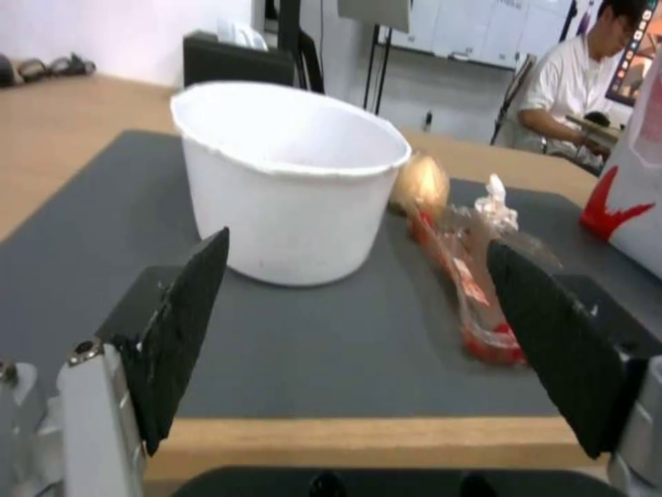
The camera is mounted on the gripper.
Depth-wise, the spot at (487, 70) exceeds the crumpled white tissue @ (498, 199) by 2.50m.
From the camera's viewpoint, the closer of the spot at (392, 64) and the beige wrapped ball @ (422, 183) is the beige wrapped ball @ (422, 183).
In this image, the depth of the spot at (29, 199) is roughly 0.34m.
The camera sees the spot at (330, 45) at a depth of 2.73m.
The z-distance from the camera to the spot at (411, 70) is 2.92m.
